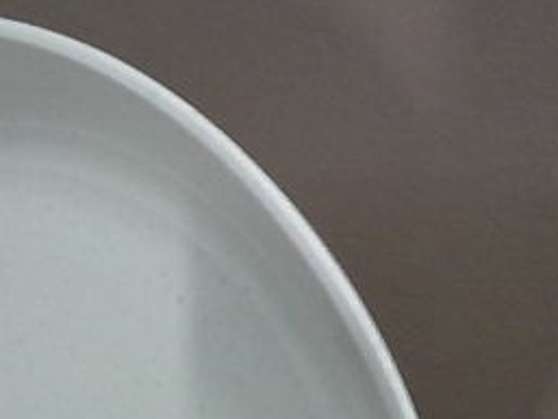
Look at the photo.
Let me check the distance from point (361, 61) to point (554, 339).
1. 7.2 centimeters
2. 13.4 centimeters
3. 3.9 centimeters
1. 7.2 centimeters
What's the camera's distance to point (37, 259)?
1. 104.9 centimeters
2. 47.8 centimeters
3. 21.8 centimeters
3. 21.8 centimeters
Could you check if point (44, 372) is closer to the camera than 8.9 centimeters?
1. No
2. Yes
1. No
